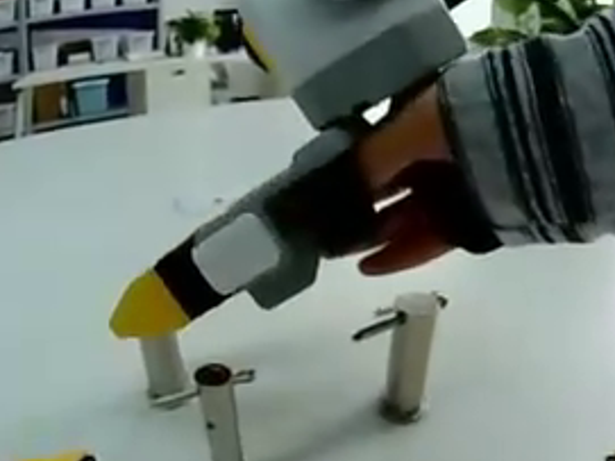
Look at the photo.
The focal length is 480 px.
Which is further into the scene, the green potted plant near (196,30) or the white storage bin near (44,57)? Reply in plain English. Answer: From the camera's viewpoint, the farther of the green potted plant near (196,30) and the white storage bin near (44,57) is the white storage bin.
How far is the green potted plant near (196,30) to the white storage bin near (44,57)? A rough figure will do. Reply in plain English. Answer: Between the green potted plant near (196,30) and the white storage bin near (44,57), the distance is 218 cm.
